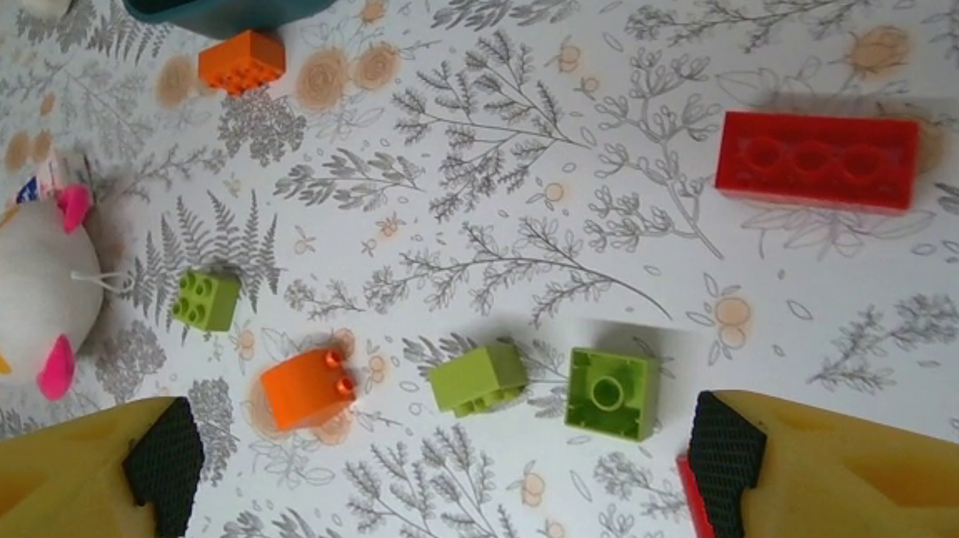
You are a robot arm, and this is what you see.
**Lateral shift needed to align the end effector with the green lego at column 484, row 377? Report lengths in centimetres. Roughly is fine.**
2 centimeters right

**Do you need to move left to be aligned with the orange lego at column 309, row 388? Reply YES or NO.**
YES

**if the hand moves 10 centimeters straight ahead, does it still fall short of the orange lego at column 309, row 388
Reply YES or NO.**
YES

**What forward distance along the gripper's pointing direction separates the fingertips from the green lego at column 484, row 377? Report lengths in centimetres. Roughly is fine.**
15 centimeters

